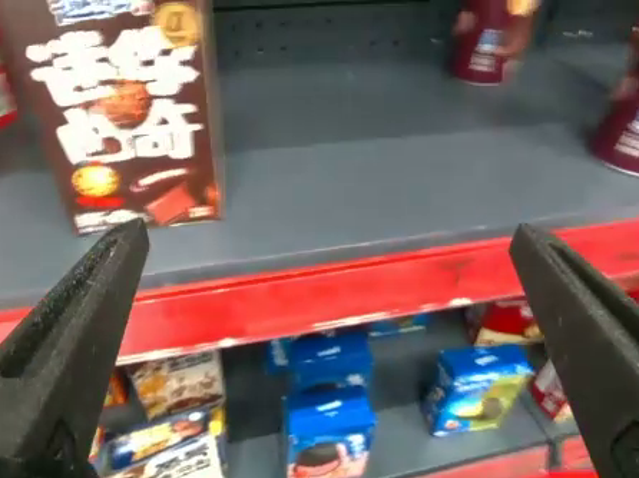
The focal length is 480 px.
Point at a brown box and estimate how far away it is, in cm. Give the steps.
Location: (109, 59)
Edges: (37, 116), (215, 104)
Size in the image = √((215 - 37)² + (116 - 104)²) = 178 px
Actual size ≈ 8.8 cm
Distance = focal length × actual size / size in the image = 480 × 8.8 / 178 = 23.7 cm
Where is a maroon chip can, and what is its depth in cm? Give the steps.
Location: (495, 23)
Edges: (454, 40), (527, 43)
Size in the image = √((527 - 454)² + (43 - 40)²) = 73 px
Actual size ≈ 6.7 cm
Distance = focal length × actual size / size in the image = 480 × 6.7 / 73 = 44.1 cm
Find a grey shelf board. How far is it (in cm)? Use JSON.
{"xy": [388, 159], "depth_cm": 36.7}
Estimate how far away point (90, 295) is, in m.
0.09
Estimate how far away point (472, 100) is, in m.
0.45
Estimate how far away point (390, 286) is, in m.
0.30
